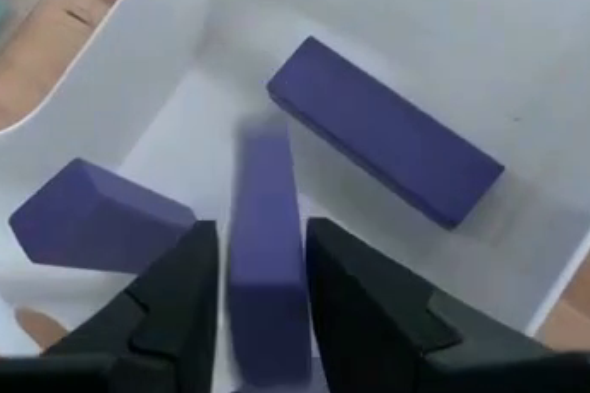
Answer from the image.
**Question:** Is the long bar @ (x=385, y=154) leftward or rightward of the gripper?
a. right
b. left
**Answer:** a

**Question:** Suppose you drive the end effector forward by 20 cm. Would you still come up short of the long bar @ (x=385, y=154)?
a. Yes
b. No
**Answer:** b

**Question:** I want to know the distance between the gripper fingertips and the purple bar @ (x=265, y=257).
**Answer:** 0.3 in

